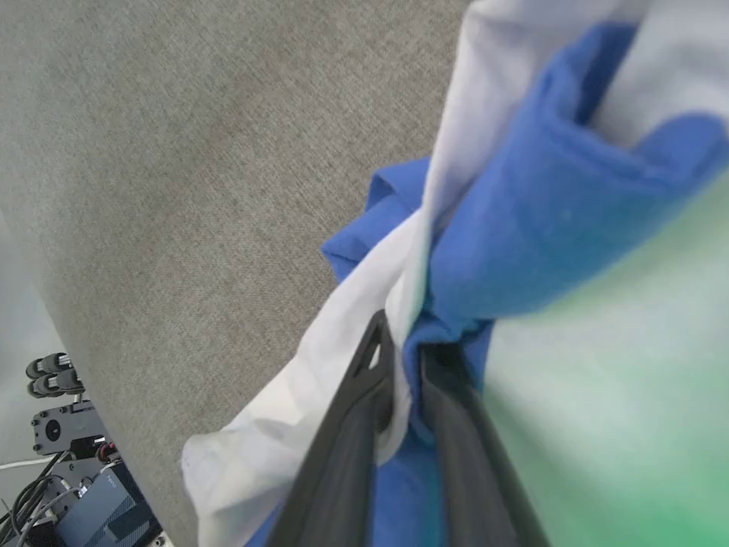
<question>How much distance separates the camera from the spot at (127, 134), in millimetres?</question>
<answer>approx. 175 mm</answer>
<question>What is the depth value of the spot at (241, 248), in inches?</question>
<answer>approx. 5.9 in</answer>
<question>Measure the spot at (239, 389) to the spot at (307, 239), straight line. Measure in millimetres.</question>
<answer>approx. 65 mm</answer>
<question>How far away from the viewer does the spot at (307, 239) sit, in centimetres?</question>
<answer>approx. 13.9 cm</answer>
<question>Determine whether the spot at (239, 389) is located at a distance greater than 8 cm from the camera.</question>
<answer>yep</answer>
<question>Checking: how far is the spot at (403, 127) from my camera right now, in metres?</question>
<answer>approx. 0.124 m</answer>
